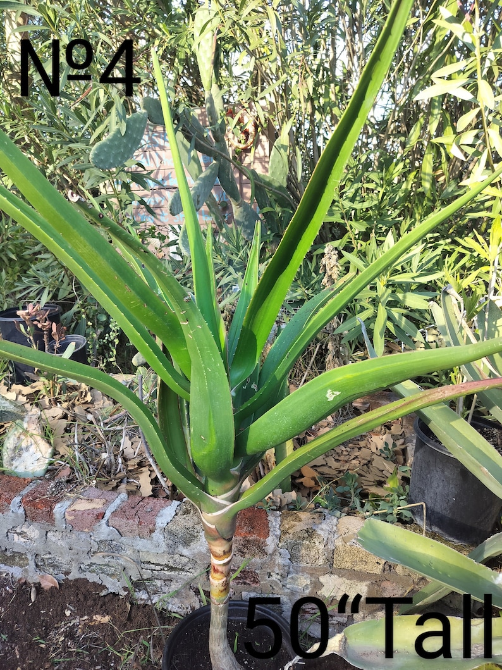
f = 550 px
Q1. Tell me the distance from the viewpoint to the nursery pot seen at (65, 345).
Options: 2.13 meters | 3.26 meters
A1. 2.13 meters

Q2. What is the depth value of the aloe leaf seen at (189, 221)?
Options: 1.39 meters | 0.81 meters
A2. 0.81 meters

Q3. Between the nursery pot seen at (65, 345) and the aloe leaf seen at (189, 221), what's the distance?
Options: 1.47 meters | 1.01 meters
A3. 1.47 meters

